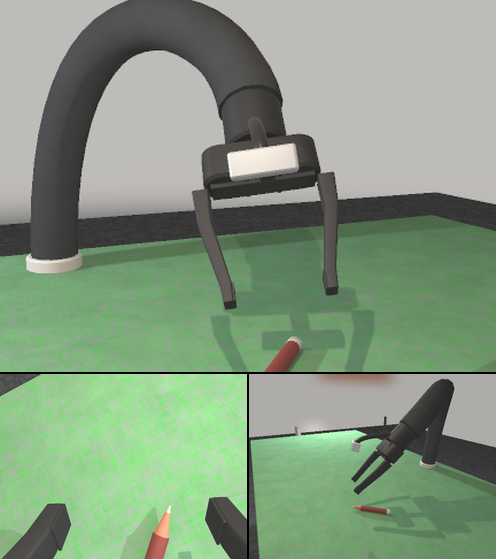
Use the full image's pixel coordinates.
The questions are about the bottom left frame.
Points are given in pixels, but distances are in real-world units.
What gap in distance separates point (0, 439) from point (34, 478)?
0.298ft

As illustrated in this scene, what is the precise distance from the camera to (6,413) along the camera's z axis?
29.0 cm

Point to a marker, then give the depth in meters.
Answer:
[157,546], 0.178 meters

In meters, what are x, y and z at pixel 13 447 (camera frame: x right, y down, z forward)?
(-0.159, -0.028, 0.270)

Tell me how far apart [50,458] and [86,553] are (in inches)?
5.23

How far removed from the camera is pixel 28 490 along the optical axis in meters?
0.25

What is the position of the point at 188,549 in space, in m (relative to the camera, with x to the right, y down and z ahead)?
(0.070, 0.088, 0.187)

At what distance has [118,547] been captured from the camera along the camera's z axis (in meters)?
0.20

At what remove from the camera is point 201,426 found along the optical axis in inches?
8.51

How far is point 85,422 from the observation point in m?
0.26

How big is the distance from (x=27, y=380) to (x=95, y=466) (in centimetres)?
141.7

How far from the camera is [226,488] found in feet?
0.63

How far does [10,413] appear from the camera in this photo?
0.29 metres

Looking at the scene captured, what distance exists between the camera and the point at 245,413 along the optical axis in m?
0.21
